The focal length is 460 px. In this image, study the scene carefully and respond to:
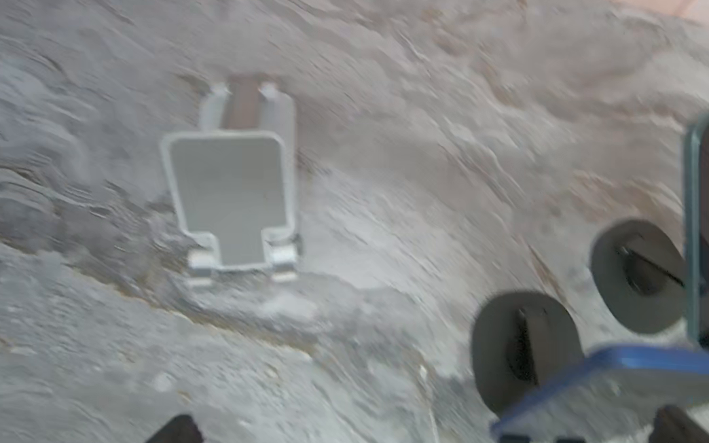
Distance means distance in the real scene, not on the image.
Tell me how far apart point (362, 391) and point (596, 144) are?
10.53 inches

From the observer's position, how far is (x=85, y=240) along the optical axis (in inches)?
12.99

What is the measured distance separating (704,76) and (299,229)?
0.41m

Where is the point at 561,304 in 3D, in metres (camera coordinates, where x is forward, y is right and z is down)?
(0.327, 0.154, 0.058)

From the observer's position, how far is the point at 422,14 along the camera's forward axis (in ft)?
1.30

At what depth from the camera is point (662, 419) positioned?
8.4 cm

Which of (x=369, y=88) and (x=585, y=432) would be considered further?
(x=369, y=88)

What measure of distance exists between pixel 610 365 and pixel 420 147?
22.9cm

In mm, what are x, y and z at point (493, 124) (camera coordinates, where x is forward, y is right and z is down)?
(368, 118, -76)

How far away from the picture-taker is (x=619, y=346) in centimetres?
15.9

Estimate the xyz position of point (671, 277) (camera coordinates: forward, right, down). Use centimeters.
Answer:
(31.2, 23.6, 4.0)

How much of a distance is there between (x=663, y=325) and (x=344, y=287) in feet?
0.80

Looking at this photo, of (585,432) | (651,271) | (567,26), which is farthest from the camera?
(567,26)

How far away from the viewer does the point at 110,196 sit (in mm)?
339

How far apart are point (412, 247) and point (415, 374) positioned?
0.08 metres

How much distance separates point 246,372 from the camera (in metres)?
0.31

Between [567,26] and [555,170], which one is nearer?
[555,170]

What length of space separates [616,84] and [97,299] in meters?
0.44

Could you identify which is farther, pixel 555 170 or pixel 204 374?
pixel 555 170

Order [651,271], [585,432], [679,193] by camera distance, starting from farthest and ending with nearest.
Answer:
[679,193], [651,271], [585,432]

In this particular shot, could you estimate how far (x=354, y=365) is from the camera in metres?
0.31

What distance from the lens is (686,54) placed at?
1.315 feet

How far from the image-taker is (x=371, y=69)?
0.38m
